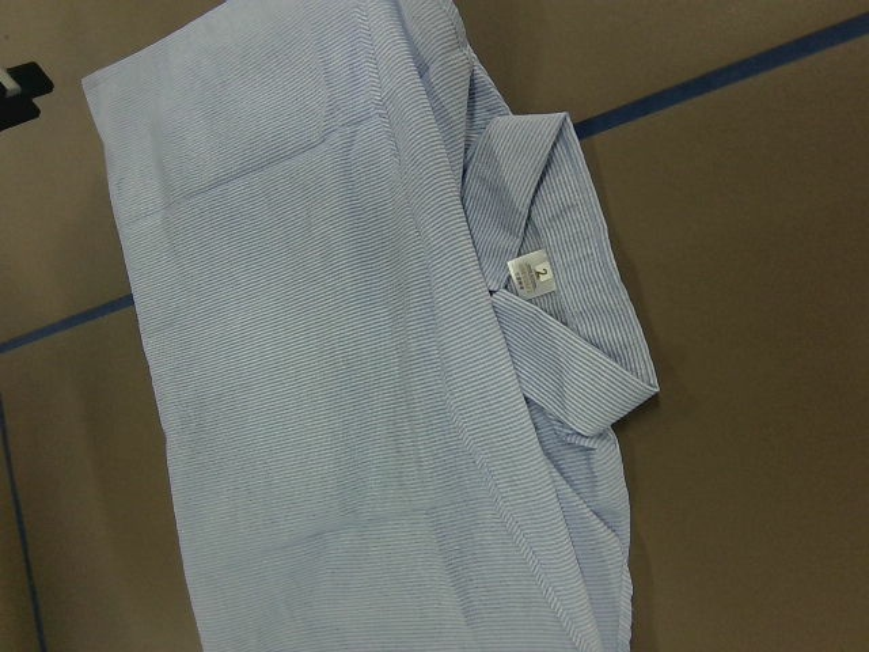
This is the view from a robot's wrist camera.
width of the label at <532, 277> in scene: 2.3 cm
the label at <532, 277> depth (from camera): 37.1 cm
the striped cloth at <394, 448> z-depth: 40.9 cm
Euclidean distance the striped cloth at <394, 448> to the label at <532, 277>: 14.3 cm
